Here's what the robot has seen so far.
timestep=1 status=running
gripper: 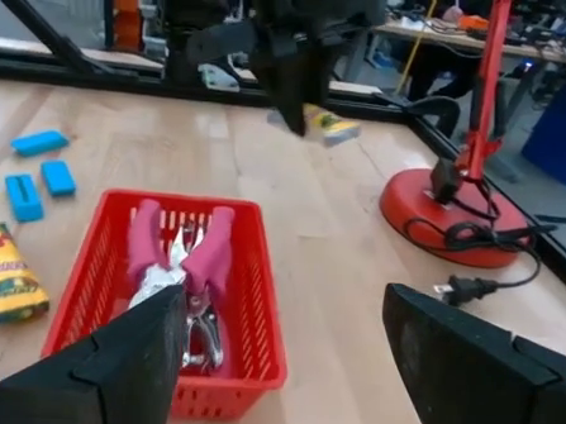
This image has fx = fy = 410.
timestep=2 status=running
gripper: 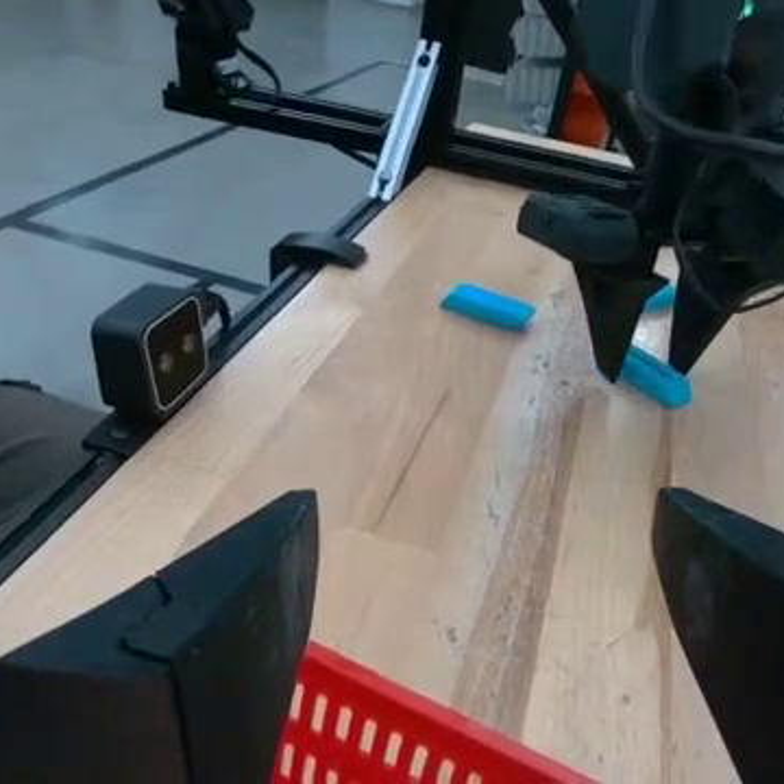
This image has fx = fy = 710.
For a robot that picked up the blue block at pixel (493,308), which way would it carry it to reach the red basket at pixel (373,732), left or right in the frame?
left
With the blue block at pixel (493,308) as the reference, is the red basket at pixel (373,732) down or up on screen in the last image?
down
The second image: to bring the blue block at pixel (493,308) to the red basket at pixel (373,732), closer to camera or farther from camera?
closer
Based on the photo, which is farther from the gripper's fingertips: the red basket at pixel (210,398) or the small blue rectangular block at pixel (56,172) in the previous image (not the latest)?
the small blue rectangular block
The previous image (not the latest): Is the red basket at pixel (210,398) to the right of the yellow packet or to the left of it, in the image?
right
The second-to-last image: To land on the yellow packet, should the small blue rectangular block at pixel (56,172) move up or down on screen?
down
